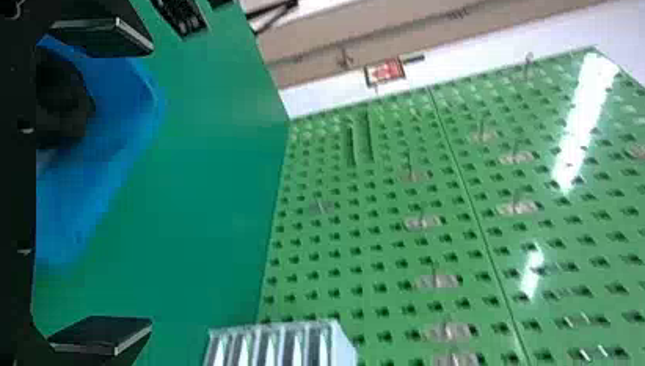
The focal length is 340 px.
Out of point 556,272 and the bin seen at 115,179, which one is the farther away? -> Point 556,272
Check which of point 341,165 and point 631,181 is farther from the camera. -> Point 341,165
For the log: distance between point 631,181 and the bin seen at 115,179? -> 36.1 inches
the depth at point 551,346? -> 21.2 inches
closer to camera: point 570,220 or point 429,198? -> Point 570,220
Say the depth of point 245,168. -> 32.5 inches
